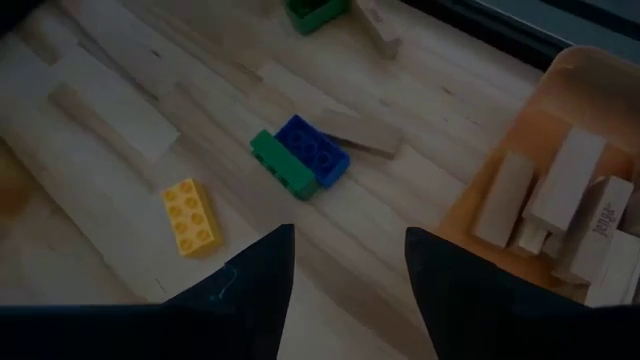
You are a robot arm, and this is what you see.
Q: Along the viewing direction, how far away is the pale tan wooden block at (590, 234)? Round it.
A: 21cm
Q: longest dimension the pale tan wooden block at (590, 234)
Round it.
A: 8cm
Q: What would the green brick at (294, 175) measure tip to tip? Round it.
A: 7cm
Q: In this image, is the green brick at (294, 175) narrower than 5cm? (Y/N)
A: Y
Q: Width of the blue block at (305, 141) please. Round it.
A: 3cm
